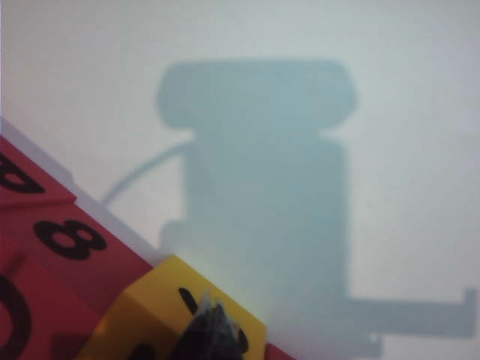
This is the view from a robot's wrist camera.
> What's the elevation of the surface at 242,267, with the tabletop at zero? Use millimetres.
0
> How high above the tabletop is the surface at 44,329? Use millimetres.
56
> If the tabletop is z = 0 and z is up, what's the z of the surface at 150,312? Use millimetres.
53
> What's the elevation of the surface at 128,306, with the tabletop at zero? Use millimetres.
54
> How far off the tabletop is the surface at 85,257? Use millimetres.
39
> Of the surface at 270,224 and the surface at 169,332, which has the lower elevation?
surface at 270,224
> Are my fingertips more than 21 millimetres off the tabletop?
yes
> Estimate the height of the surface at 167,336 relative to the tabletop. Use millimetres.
55
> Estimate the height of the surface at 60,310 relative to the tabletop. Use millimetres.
56
